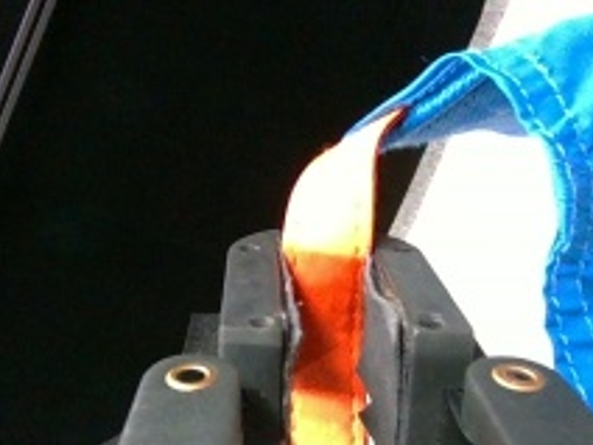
**Question:** distance from camera to the spot at pixel (40,32)?
**Answer:** The depth is 1.017 m.

**Question:** From where this photo was taken, how far away is the spot at pixel (62,43)?
**Answer:** I'd say 1.044 m.

**Question:** Estimate how far from the lens the spot at pixel (96,337) is.
**Answer:** It's roughly 1.186 m from the lens.

**Question:** How far off is the spot at pixel (18,424) from whoever took this picture?
**Answer:** I'd estimate 1.171 m.

**Question:** What is the true 3D distance from the spot at pixel (219,76) to the spot at pixel (62,43)?
**Answer:** It comes to 0.284 m.

**Question:** I want to know how far the spot at pixel (227,110) is from the camera.
**Answer:** I'd estimate 1.176 m.

**Question:** Please give distance of the spot at pixel (227,110) from the spot at pixel (40,32).
**Answer:** ~0.356 m

